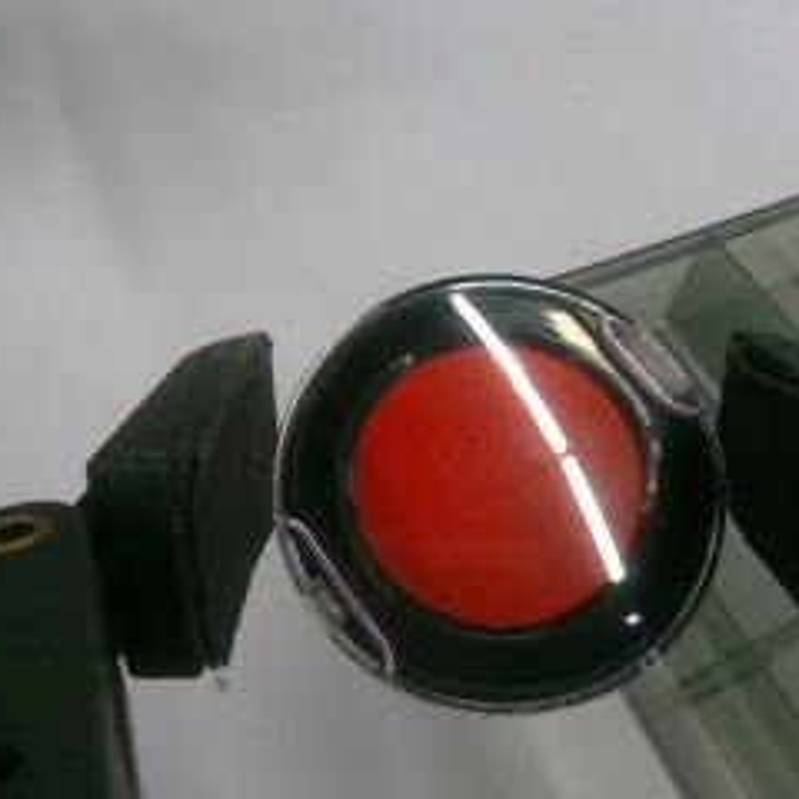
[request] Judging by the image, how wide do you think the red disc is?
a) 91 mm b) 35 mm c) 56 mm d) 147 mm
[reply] b
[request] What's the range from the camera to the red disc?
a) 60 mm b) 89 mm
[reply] b
